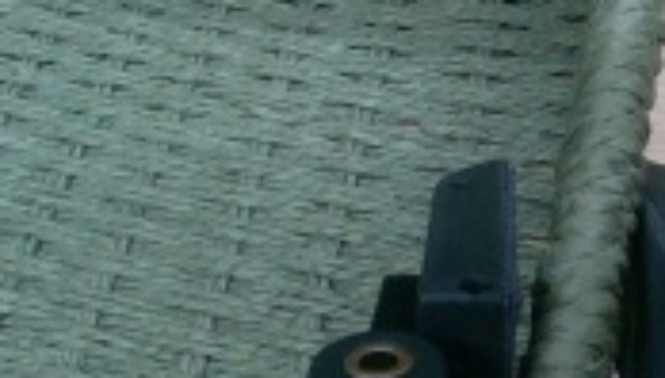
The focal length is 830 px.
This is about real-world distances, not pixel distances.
Operator: Quick check: how far is the spot at pixel (407,196) from the spot at pixel (212,177)? Reply in plain English.
Robot: The Euclidean distance from the spot at pixel (407,196) to the spot at pixel (212,177) measures 50 mm.
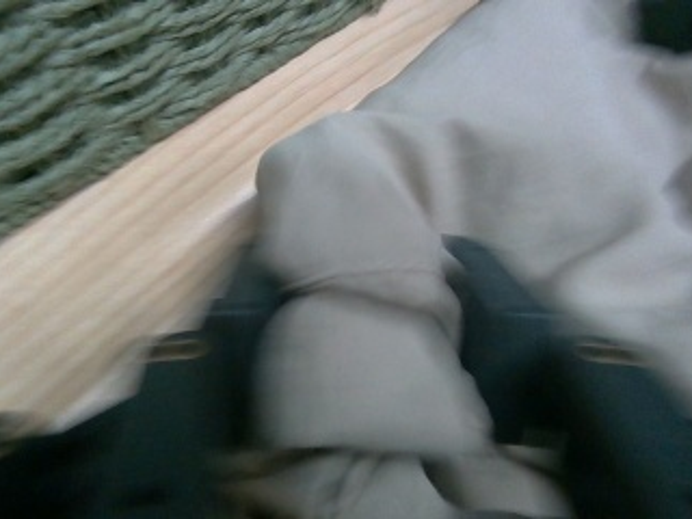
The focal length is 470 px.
Operator: Quick check: how far is the spot at pixel (450,357) from the spot at pixel (437,245)? Reply in plain English.
Robot: The Euclidean distance from the spot at pixel (450,357) to the spot at pixel (437,245) measures 22 mm.
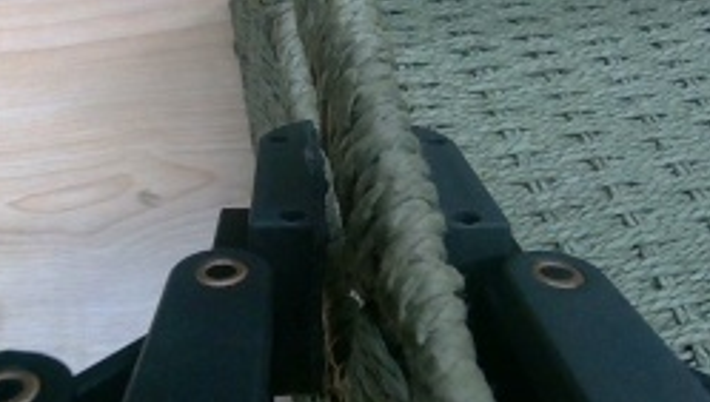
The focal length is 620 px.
Operator: Quick check: how far is the spot at pixel (84,260) from the spot at pixel (540,201)? Reply in plain English.
Robot: The Euclidean distance from the spot at pixel (84,260) to the spot at pixel (540,201) measures 138 mm.
